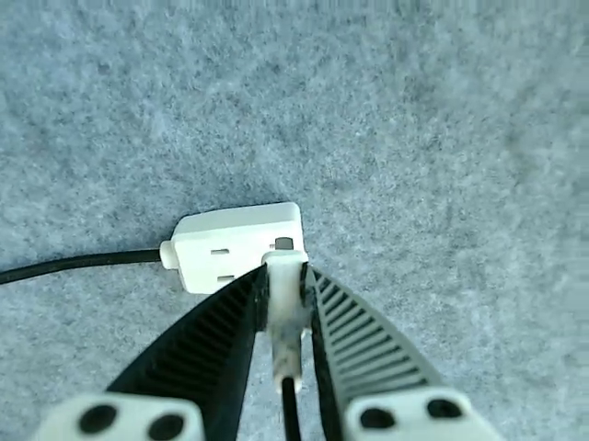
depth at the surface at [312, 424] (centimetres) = 22.7
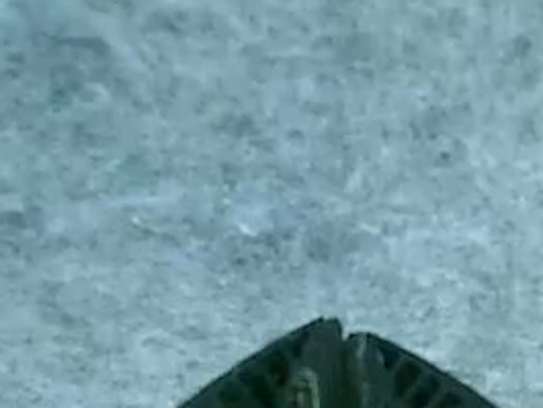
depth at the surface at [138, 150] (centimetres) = 12.4
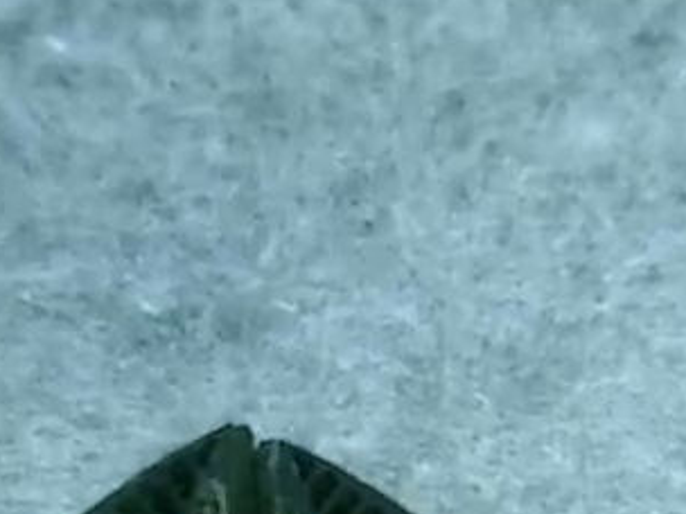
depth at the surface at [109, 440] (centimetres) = 13.3
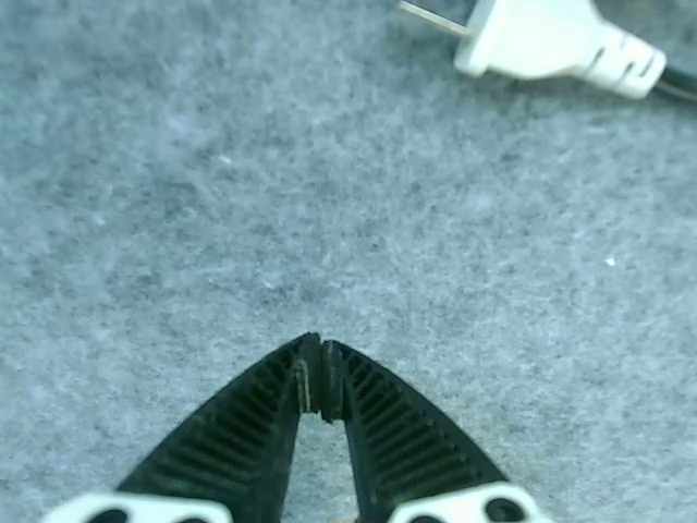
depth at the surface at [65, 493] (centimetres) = 16.0
